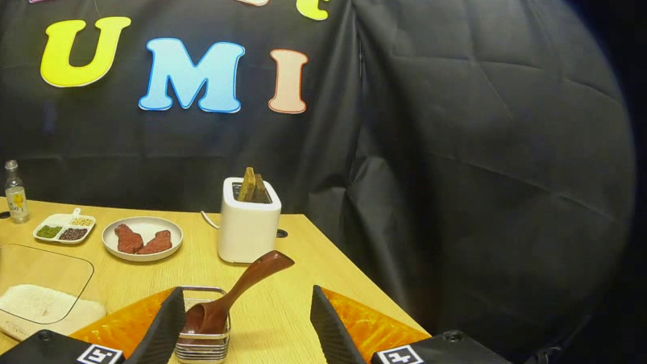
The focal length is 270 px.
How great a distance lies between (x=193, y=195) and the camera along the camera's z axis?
0.845 meters

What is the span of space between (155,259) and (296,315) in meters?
0.318

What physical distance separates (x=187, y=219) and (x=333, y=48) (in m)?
0.965

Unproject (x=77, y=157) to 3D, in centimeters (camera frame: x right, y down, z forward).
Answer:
(-79.5, -9.9, 56.4)

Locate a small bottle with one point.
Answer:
(14, 194)

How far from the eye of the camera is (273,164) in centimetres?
99.4

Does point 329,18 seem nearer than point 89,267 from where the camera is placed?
No

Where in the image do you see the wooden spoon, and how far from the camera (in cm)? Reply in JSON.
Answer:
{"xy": [248, 279], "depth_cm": 26.8}

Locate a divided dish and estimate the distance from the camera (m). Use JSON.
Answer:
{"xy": [64, 228], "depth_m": 0.389}

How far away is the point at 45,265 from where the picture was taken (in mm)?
260

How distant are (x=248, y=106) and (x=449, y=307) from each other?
1.057m

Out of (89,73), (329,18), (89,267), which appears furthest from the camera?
(329,18)

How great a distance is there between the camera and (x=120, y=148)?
2.151 ft

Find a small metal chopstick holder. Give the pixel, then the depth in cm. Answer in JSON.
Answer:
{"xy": [204, 345], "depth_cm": 23.4}

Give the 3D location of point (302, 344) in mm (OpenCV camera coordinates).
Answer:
(-12, 278, 324)

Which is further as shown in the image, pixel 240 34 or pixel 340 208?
pixel 340 208

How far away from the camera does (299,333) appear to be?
34.6 cm

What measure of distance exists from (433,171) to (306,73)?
0.644 meters

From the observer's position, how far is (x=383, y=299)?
47.7 centimetres

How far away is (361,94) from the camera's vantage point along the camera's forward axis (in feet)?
3.515

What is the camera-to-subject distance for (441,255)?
74.9 cm
